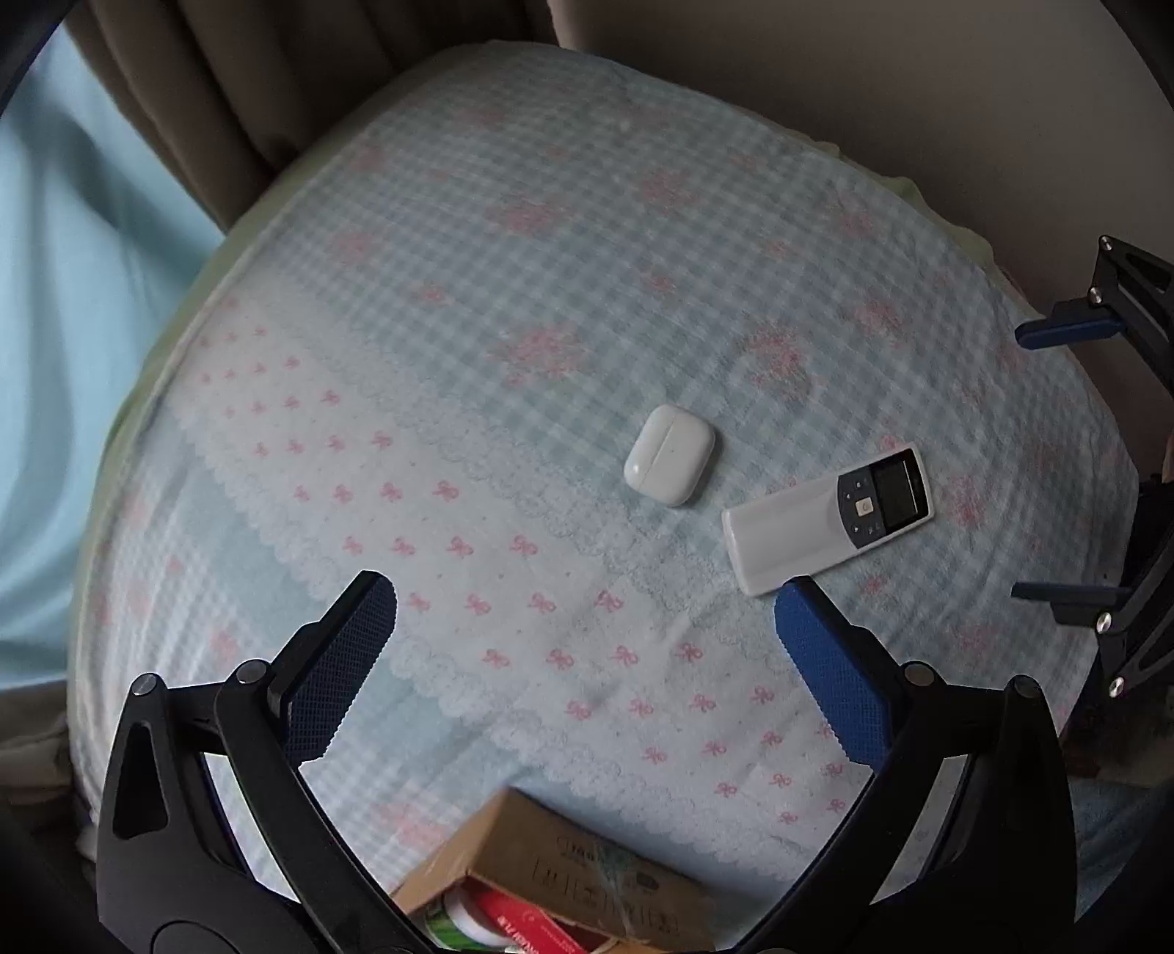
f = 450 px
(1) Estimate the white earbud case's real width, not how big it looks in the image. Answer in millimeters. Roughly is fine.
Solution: ~45 millimeters.
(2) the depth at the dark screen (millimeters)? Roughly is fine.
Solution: ~251 millimeters.
